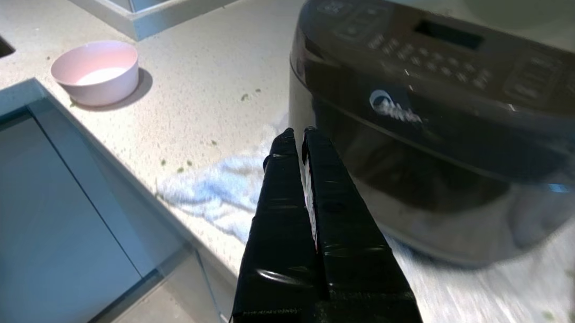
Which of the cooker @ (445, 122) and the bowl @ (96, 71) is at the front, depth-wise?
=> I'd say the cooker.
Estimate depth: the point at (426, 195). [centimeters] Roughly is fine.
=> The point at (426, 195) sits about 24 cm away.
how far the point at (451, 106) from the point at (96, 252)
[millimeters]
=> Close to 907 mm.
